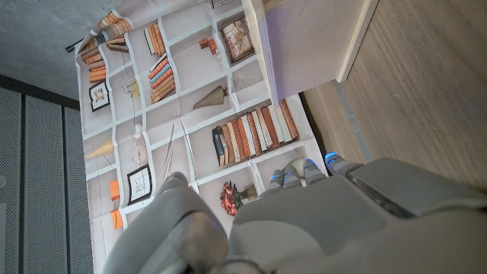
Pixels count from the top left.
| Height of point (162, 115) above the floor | 19.0 inches |
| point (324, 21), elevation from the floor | 1.8 inches |
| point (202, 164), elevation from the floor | 14.4 inches |
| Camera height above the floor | 4.8 inches |
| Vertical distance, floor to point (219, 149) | 11.7 inches |
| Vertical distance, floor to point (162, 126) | 19.1 inches |
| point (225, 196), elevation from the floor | 12.4 inches |
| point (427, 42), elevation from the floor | 0.0 inches |
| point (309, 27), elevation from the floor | 2.3 inches |
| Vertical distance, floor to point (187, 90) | 14.6 inches |
